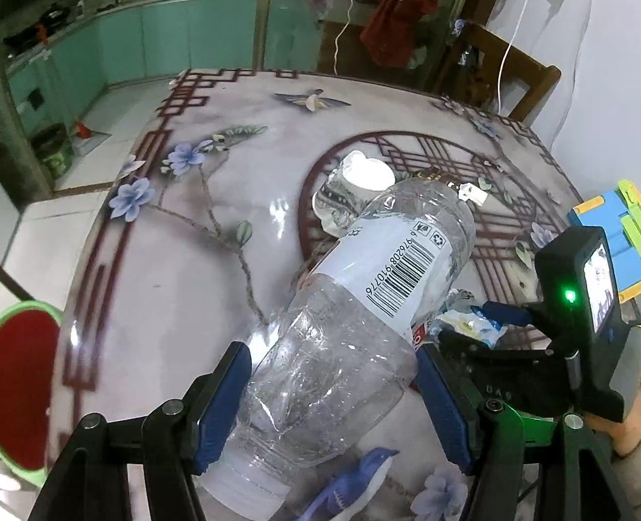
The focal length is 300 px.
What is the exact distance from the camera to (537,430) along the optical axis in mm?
60

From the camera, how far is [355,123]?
43.5 cm

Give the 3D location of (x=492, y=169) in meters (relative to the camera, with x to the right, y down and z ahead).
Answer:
(0.297, -0.159, 0.442)

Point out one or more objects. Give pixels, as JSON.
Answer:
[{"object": "clear bottle", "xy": [336, 335]}]

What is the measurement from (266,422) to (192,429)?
0.04 m

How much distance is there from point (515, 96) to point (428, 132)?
47.1cm

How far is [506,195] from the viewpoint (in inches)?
15.95

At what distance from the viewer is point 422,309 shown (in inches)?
4.75

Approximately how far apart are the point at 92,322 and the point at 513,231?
50.6 cm

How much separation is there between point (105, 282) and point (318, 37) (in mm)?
1071

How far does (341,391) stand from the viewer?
0.339 ft

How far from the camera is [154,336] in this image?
8.47 inches

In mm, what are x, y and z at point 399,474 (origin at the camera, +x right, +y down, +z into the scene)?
(60, 164, 183)

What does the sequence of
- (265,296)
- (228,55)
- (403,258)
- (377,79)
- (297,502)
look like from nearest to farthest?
(403,258), (297,502), (265,296), (377,79), (228,55)

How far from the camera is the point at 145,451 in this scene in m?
0.05

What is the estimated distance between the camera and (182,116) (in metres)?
0.39

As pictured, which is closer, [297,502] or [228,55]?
[297,502]

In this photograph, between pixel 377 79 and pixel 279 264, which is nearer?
pixel 279 264
